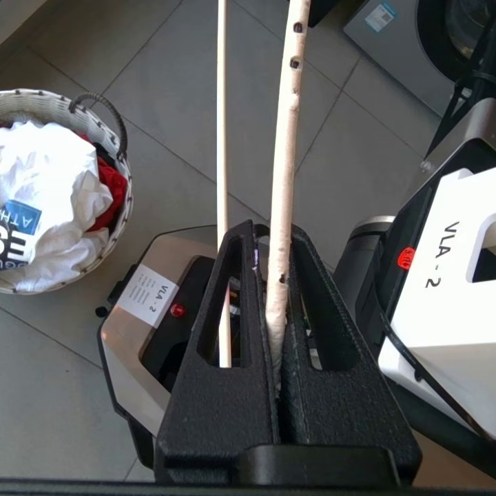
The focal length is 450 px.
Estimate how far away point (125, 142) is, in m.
0.85
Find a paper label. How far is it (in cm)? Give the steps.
Pixel: (149, 293)
Endpoints: (135, 316), (160, 274)
Apparent size = √((160 - 135)² + (316 - 274)²) = 49 px
Physical size ≈ 10.0 cm
Distance from the camera = focal length · physical size / apparent size = 450 · 10.0 / 49 = 91.8 cm
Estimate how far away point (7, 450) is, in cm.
100.0
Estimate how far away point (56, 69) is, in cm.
120.8
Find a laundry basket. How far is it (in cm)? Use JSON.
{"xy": [63, 111], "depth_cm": 86.8}
